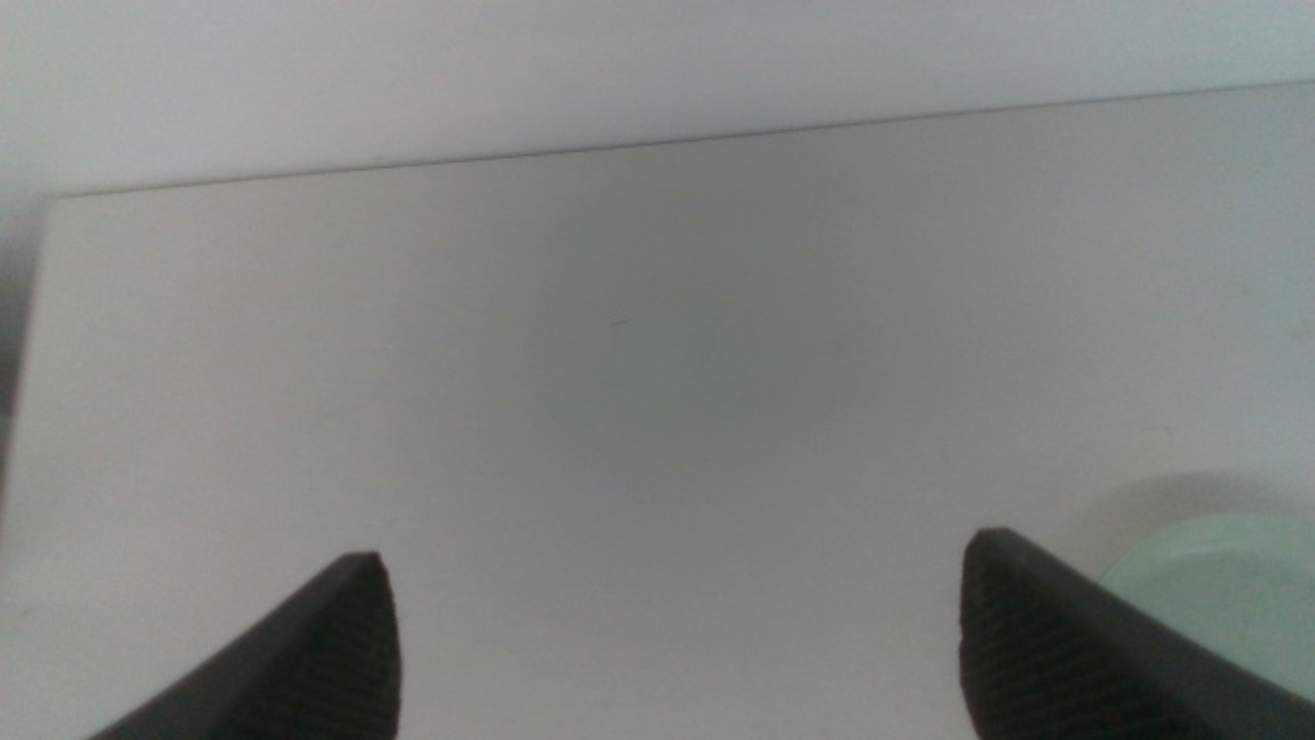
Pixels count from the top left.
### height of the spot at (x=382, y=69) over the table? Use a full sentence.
The spot at (x=382, y=69) is 3.0 inches above the table.

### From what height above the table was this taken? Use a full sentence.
The lens's height over the table is 16.2 inches.

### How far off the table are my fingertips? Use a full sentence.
The tool tip's height over the table is 11.6 inches.

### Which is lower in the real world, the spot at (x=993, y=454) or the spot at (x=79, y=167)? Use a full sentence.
The one that's lower is the spot at (x=993, y=454).

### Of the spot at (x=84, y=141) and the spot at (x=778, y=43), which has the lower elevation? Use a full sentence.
The one that's lower is the spot at (x=84, y=141).

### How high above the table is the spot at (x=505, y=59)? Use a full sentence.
Relative to the table, the height of the spot at (x=505, y=59) is 3.0 inches.

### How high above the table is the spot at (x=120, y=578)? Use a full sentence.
Measured up from the table, the spot at (x=120, y=578) is at 0.0 inches.

